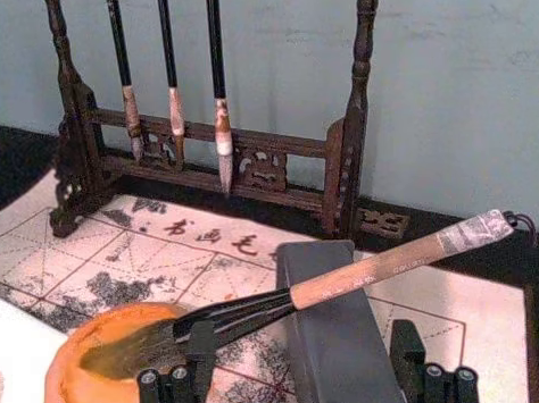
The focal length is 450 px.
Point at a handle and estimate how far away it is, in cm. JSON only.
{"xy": [488, 227], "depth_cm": 21.1}
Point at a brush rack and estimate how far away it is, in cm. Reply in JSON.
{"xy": [89, 169], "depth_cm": 41.9}
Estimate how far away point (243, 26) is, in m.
0.437
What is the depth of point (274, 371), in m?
0.283
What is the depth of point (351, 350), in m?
0.224
